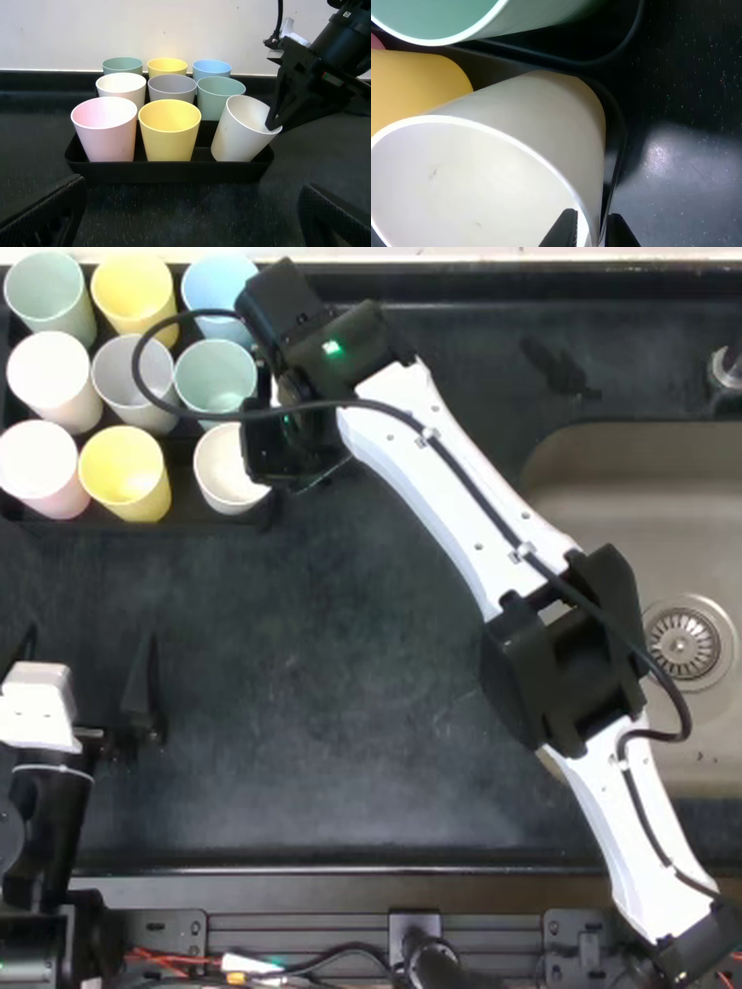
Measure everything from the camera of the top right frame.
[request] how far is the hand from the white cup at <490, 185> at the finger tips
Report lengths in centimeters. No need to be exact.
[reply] 6 centimeters
